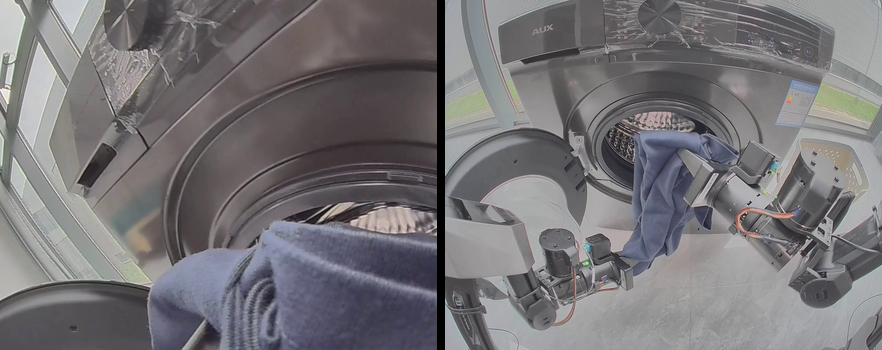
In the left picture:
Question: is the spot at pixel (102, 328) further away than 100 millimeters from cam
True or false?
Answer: true

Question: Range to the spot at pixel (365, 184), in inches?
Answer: 6.1

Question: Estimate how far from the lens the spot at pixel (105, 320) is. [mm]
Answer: 277

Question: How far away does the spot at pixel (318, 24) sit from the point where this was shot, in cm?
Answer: 12.1

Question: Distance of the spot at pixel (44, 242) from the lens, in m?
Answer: 3.174

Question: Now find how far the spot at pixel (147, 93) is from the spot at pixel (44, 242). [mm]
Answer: 3868

